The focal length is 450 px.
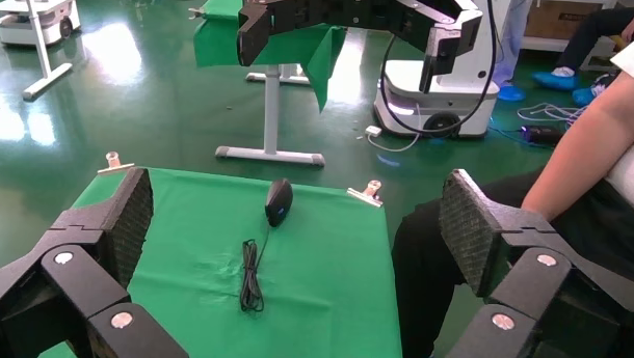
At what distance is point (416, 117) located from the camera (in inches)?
99.32

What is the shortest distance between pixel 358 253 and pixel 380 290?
0.269ft

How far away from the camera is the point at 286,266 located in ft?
2.493

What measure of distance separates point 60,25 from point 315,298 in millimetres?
3981

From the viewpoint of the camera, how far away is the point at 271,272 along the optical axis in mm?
745

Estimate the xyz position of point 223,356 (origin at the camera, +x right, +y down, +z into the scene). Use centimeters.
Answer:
(-12.8, 24.2, 61.5)

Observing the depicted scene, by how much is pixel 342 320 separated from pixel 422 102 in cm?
195.1

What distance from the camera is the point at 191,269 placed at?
28.70 inches

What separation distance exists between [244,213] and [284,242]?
10.3cm

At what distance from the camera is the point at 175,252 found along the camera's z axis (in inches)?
29.58

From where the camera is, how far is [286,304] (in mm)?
697

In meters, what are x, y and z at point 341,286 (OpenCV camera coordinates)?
(0.037, 0.172, 0.738)

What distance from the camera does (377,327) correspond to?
687mm

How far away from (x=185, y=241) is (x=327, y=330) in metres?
0.287

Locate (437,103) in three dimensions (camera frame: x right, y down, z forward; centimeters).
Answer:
(63.1, -40.7, 247.1)

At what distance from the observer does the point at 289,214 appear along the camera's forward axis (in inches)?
34.04

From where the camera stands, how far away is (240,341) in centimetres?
63.8

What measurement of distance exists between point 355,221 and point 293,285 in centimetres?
20.2
